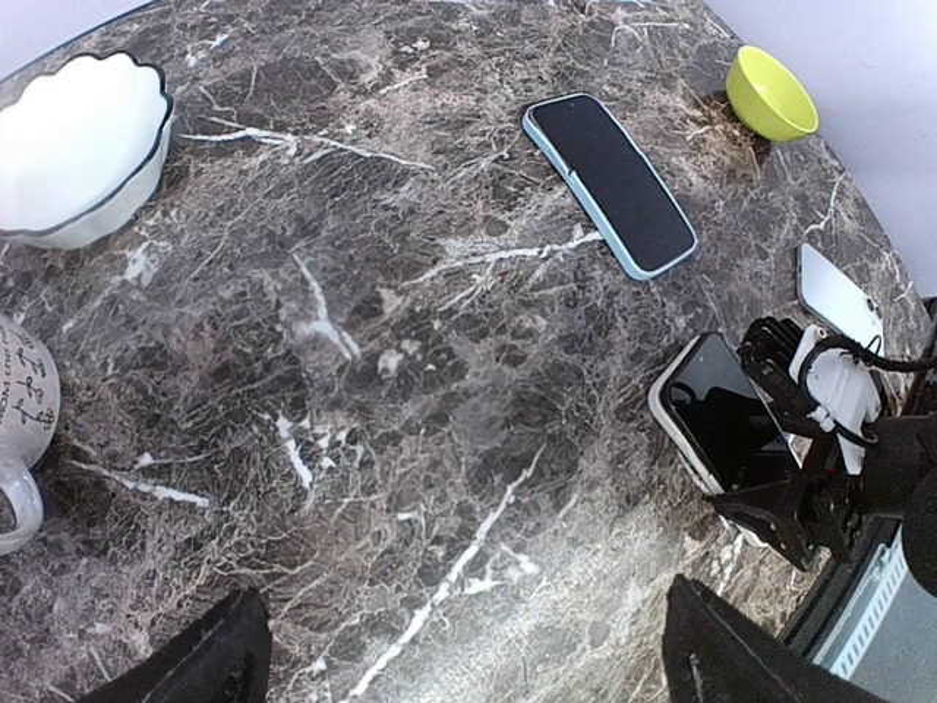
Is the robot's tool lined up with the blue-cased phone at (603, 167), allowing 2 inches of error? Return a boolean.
False

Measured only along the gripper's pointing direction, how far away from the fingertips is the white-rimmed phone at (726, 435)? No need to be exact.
0.19 metres.

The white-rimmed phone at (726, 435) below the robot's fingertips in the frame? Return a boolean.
False.

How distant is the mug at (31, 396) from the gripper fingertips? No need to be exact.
0.23 metres.

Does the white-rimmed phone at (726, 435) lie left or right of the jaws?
Right.

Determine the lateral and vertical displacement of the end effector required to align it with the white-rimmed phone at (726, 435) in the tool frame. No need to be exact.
0.18 metres right / 0.08 metres down.

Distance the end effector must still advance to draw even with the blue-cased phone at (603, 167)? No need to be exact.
0.30 metres.

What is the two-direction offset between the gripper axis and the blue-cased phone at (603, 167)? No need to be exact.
0.10 metres right / 0.07 metres up.

